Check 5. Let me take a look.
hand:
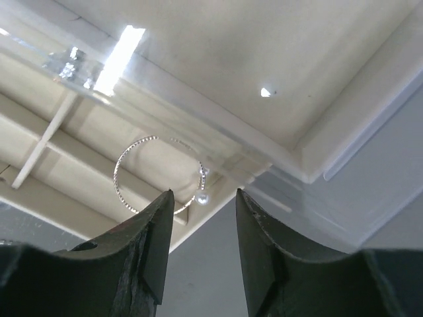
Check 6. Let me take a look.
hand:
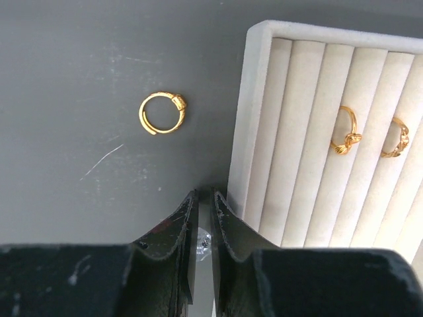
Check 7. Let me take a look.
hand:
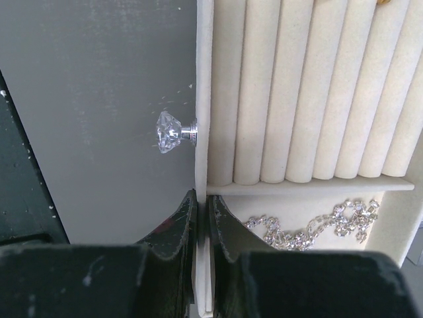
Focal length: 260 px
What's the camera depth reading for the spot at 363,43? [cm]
Roughly 12.4 centimetres.
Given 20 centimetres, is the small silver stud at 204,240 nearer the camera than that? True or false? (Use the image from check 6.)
true
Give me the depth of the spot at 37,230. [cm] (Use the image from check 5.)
I'd say 20.5 centimetres.
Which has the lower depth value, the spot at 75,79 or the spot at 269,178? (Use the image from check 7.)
The spot at 269,178 is in front.
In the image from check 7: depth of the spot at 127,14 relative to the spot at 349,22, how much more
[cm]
6.0 centimetres more distance.
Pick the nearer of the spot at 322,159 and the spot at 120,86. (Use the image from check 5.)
The closer one is the spot at 322,159.
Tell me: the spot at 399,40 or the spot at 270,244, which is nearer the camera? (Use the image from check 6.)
Going with the spot at 270,244.
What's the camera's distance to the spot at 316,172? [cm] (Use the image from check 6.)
14.5 centimetres or so.
